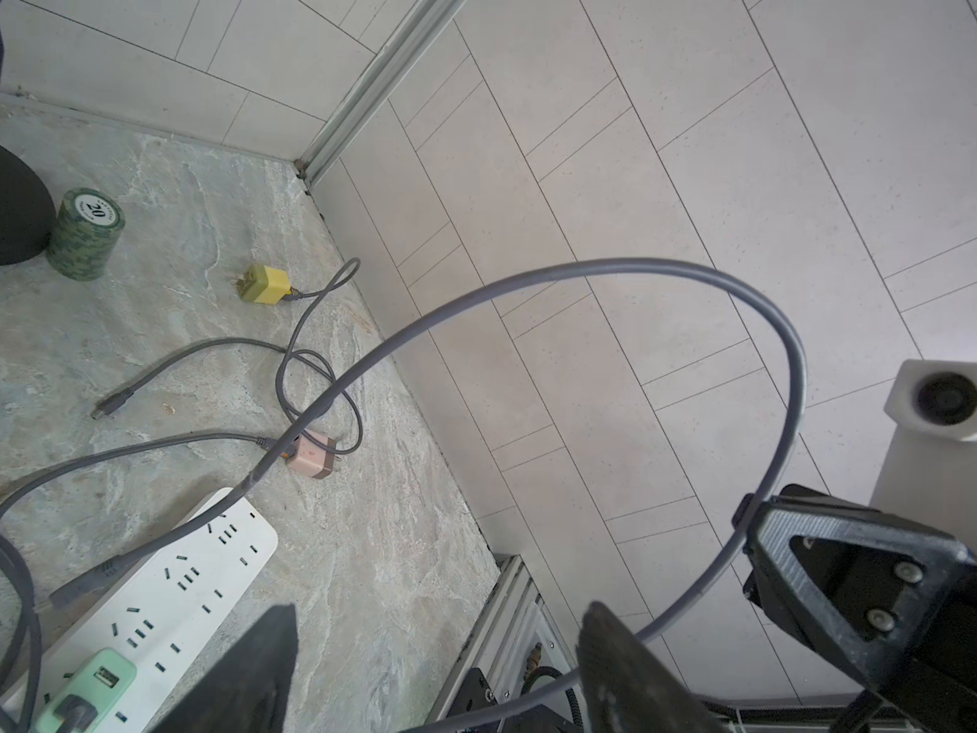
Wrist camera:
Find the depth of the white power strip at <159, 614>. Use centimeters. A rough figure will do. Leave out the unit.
29
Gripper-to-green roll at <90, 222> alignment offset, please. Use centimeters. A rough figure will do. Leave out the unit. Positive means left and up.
(+27, +5)
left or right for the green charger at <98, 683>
left
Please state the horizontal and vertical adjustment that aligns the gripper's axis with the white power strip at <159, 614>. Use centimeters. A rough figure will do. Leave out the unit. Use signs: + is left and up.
(+19, -18)
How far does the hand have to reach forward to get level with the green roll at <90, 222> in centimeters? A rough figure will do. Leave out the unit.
27
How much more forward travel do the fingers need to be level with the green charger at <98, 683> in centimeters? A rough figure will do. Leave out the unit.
8
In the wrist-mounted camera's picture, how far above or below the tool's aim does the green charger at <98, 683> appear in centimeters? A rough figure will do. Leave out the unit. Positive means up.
-17
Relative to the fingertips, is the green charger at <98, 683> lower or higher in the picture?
lower
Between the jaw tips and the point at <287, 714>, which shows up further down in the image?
the point at <287, 714>
